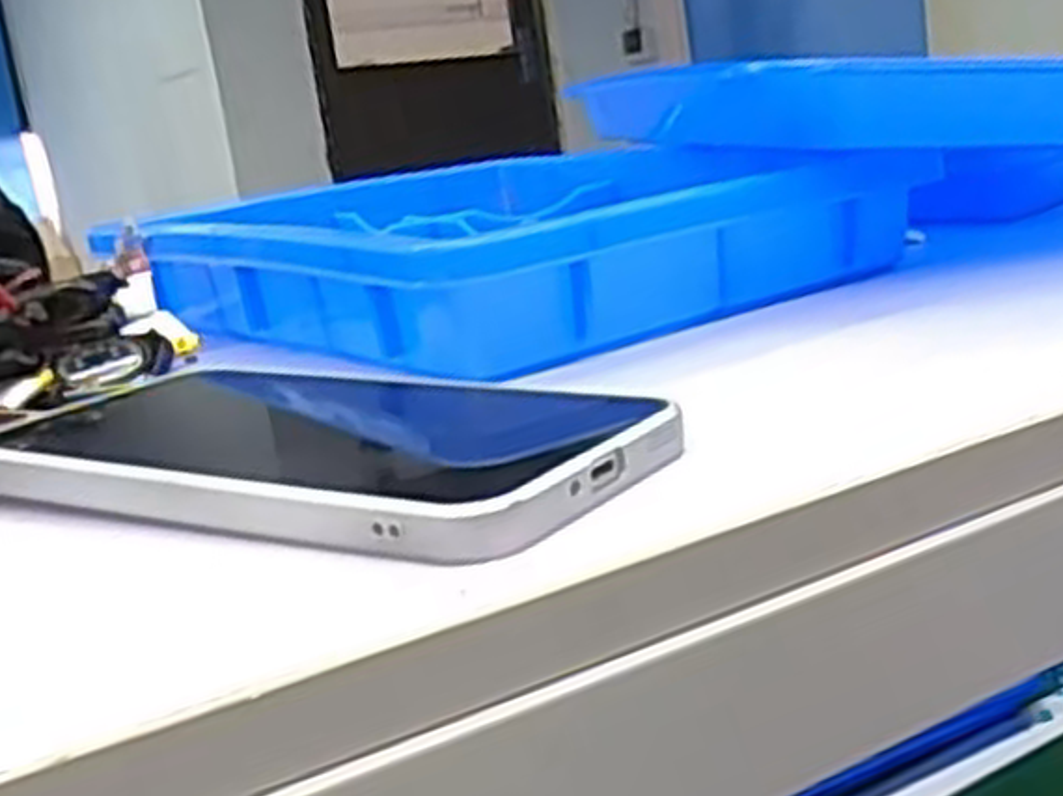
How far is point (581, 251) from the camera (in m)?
0.46
